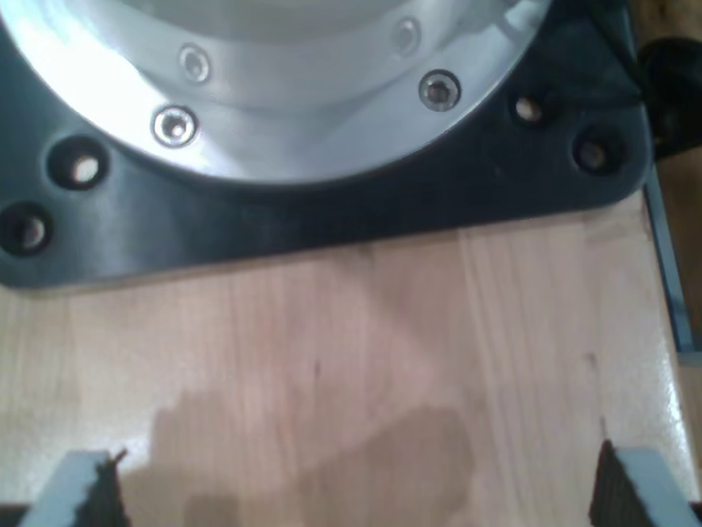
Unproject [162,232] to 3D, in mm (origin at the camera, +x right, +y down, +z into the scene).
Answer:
(-39, -6, 173)

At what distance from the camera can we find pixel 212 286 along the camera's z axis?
17.7 cm

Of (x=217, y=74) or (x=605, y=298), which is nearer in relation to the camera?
(x=217, y=74)

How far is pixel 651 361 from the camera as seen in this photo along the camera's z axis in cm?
17.4

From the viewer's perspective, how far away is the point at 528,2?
0.153 metres

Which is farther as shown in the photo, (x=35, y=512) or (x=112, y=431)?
(x=112, y=431)

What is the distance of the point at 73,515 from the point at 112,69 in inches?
2.87

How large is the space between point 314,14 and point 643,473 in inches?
2.96

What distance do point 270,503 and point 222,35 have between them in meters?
0.104

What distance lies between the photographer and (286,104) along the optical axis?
0.130 metres

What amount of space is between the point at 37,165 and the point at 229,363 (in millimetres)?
57

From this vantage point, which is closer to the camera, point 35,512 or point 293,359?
point 35,512

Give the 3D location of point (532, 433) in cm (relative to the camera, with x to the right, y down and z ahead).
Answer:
(3.8, 3.6, 17.3)

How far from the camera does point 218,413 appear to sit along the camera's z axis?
174 millimetres

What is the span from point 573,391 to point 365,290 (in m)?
0.049

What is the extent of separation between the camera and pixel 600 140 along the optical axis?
17.8cm

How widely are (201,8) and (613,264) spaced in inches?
4.45

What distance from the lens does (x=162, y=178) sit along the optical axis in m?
0.165

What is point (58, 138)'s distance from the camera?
0.173 metres

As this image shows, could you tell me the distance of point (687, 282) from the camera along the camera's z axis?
3.128ft

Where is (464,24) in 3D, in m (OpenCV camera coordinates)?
(0.018, -0.037, 0.127)
